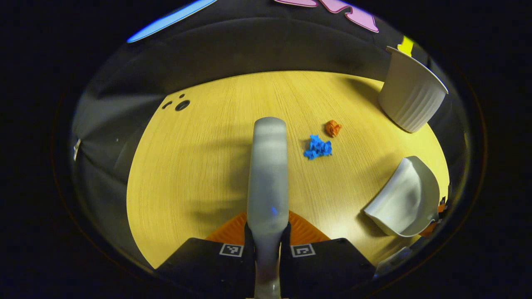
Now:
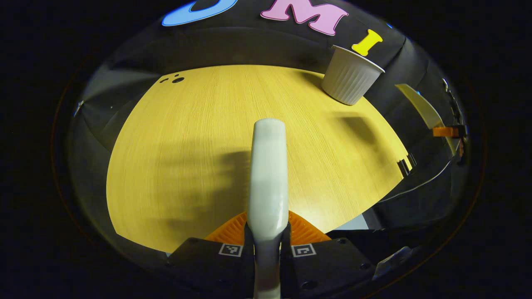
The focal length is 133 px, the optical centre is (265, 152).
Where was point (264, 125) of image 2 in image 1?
moved
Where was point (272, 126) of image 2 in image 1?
moved
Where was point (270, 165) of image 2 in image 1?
moved
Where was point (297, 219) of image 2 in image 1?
on the gripper
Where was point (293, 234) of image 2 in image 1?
on the gripper
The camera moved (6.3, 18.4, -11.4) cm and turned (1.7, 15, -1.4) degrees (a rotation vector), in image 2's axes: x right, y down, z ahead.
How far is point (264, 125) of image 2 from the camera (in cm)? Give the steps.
Match in image 1: it moved, so can't triangulate
Depth by eye: about 14.5 cm
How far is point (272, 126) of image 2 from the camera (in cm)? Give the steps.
Match in image 1: it moved, so can't triangulate
Depth by eye: about 14.4 cm
